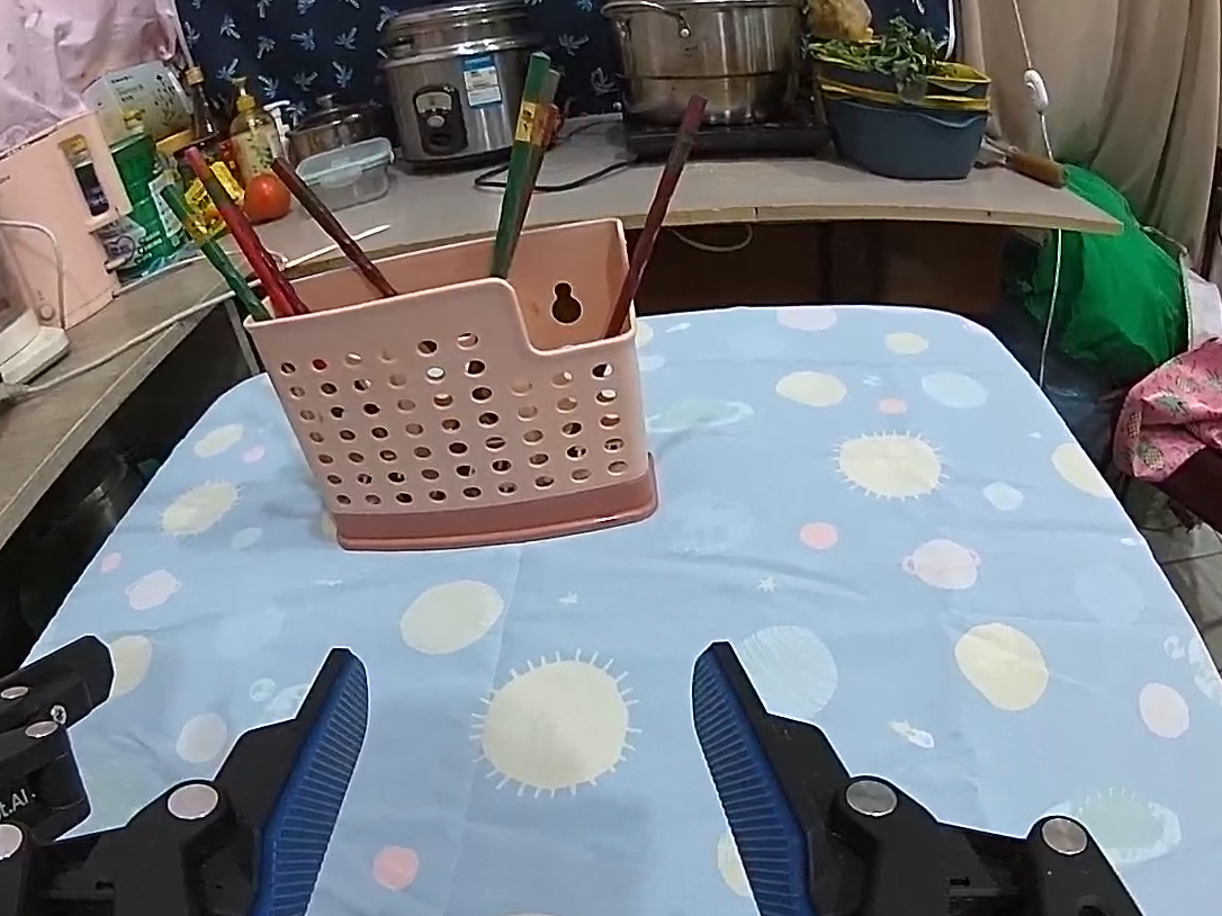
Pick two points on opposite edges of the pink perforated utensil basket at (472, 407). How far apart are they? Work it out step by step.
True size ≈ 15.9 cm
Edges: (431, 248), (484, 544)
Size in the image = √((484 - 431)² + (544 - 248)²) = 301 px
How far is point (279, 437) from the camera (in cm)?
51.6
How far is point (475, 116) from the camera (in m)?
0.890
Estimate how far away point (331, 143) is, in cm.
105.6
